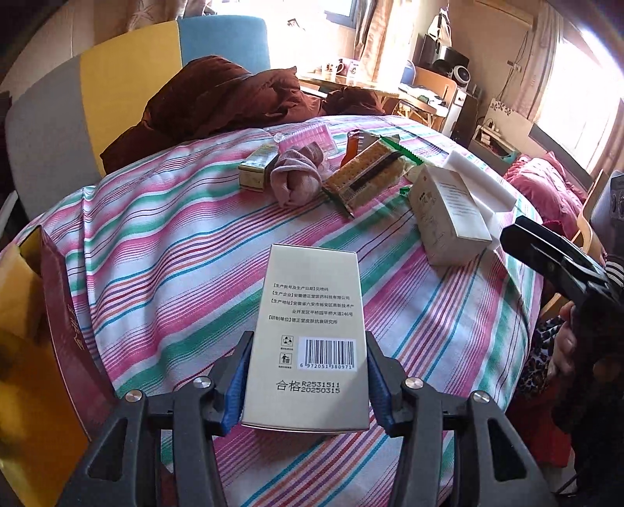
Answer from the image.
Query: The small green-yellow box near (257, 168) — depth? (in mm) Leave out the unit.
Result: 231
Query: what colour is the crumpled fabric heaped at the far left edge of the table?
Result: It's dark reddish brown.
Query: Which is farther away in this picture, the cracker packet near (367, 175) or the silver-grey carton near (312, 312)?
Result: cracker packet
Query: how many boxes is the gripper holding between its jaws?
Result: just one
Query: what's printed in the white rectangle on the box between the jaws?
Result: a barcode
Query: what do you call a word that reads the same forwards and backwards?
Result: It's called a palindrome.
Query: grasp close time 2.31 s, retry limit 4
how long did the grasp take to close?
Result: 2.31 s
